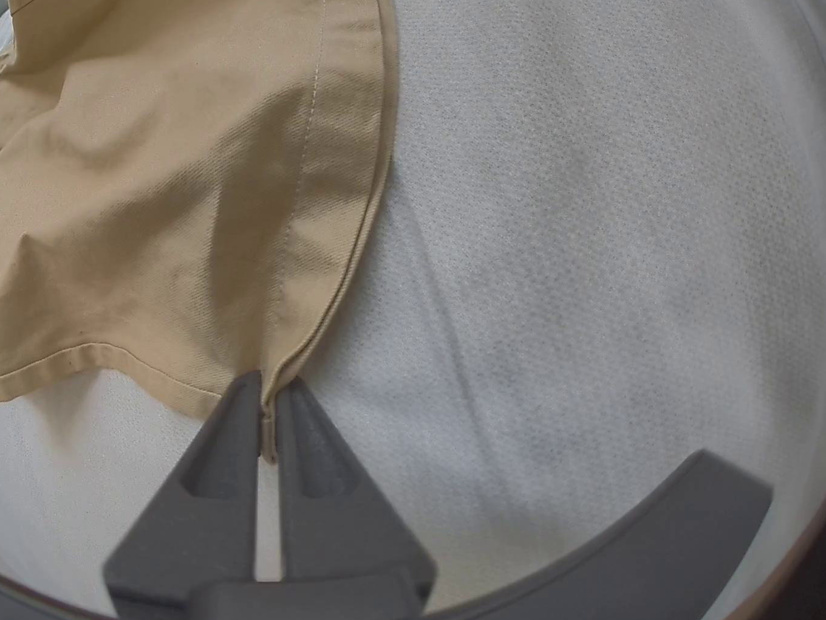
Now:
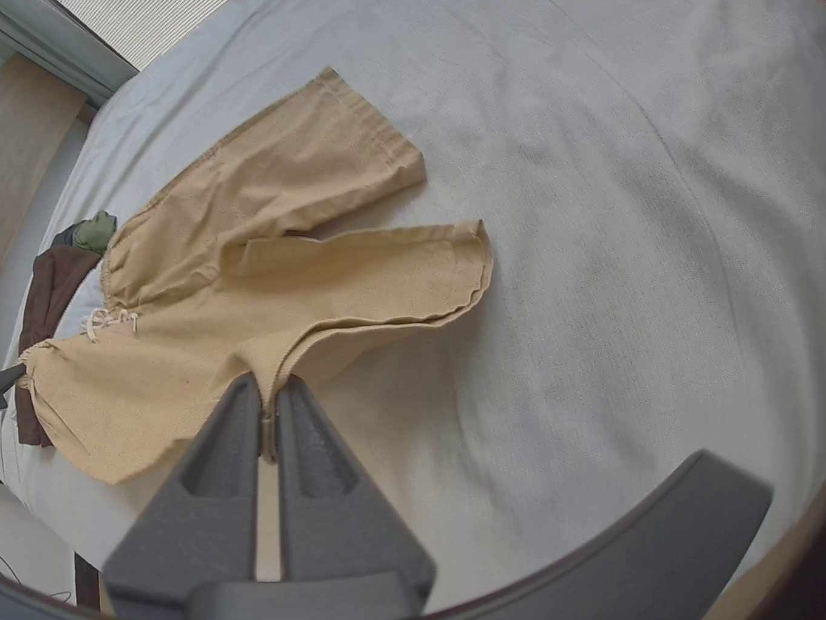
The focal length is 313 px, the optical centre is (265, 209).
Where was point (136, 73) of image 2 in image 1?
hidden
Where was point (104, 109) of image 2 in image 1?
out of view
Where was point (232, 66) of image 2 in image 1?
out of view
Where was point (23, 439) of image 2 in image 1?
out of view
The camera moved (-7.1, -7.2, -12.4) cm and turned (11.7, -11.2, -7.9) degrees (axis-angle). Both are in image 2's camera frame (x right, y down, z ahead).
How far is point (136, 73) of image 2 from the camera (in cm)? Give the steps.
In image 1: hidden, so can't triangulate
Depth by eye ≈ 124.7 cm
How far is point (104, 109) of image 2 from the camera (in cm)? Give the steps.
In image 1: out of view, so can't triangulate
Depth by eye ≈ 123.3 cm
